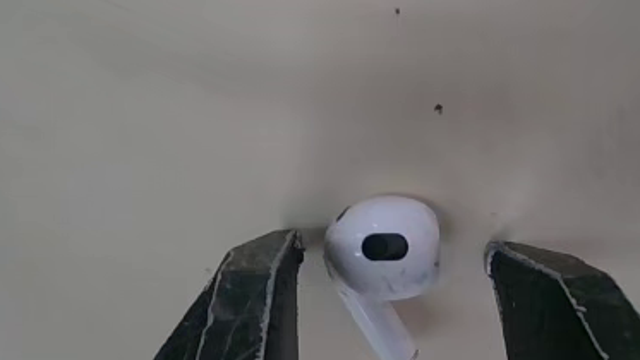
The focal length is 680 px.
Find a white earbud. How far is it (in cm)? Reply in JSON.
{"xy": [383, 240], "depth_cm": 10.1}
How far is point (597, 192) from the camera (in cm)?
10.1
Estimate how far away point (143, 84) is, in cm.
9.5
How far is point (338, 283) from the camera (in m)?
0.10
